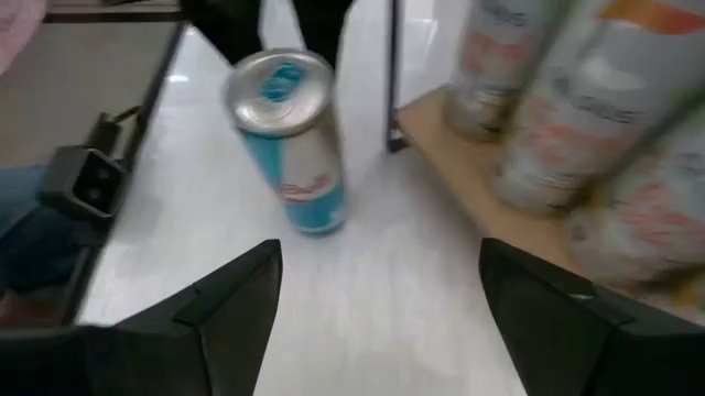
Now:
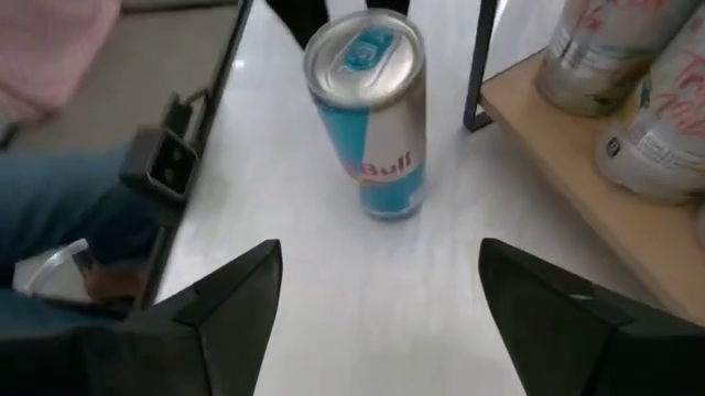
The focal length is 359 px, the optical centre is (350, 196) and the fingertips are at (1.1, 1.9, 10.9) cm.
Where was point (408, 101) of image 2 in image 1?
[320, 129]
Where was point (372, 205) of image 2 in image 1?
[298, 221]
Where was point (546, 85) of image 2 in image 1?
[450, 114]
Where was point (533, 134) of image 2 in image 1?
[439, 157]
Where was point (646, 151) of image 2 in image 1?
[520, 172]
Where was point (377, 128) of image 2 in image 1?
[294, 152]
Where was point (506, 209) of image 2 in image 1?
[419, 224]
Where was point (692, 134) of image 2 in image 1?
[546, 159]
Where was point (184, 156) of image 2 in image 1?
[110, 175]
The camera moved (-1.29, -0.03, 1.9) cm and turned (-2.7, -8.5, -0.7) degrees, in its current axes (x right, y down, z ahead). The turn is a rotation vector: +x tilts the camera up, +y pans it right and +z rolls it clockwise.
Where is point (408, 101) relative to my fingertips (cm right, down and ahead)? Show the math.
Match in image 1: (320, 129)
Lens distortion: small
With the camera's turn undone = (320, 129) rotated by (2.7, 8.5, 0.7) degrees = (374, 111)
Parallax in x = 374 - 408 = -34 px
Pixels from centre = 374 - 350 = 24 px
Depth = (focal length × move right - pixels from centre × move ahead) / parallax = (359 × (-1.29) - 24 × 1.9) / (-34) = (-463.11 - 45.6) / (-34) = -508.71 / (-34) = 15.0 cm
Right of the camera = (x - centre x) × depth / focal length = (408 - 350) × 15.0 / 359 = 2.4 cm
Down from the camera = (y - centre y) × depth / focal length = (101 - 196) × 15.0 / 359 = -4.0 cm
From the fingertips = (right, down, depth) - fingertips = (2.4, -4.0, 15.0) - (1.1, 1.9, 10.9) = (1.3, -5.9, 4.1) cm
Between the fingers? no
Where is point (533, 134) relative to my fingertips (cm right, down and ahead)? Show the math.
Match in image 1: (439, 157)
Lens distortion: small, but the parallax is too slight for a reliable depth
Depth ≈ 21.5 cm
Right of the camera = (x - centre x) × depth / focal length = (533 - 350) × 21.5 / 359 = 11.0 cm
Down from the camera = (y - centre y) × depth / focal length = (134 - 196) × 21.5 / 359 = -3.7 cm
From the fingertips = (right, down, depth) - fingertips = (11.0, -3.7, 21.5) - (1.1, 1.9, 10.9) = (9.9, -5.6, 10.6) cm
Between the fingers? no
